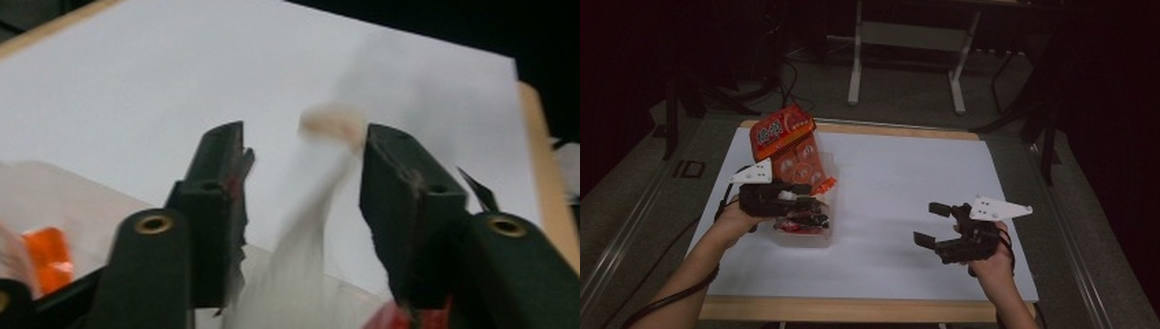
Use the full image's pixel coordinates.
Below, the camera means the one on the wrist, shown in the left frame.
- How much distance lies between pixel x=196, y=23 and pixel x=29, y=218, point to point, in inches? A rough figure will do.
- about 13 inches
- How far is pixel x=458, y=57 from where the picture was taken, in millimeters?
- about 544 millimeters
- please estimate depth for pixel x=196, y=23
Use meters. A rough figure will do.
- about 0.51 meters
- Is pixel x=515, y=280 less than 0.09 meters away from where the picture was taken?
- yep
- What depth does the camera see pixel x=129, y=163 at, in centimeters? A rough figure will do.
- about 31 centimeters
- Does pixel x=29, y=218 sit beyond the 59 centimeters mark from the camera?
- nope
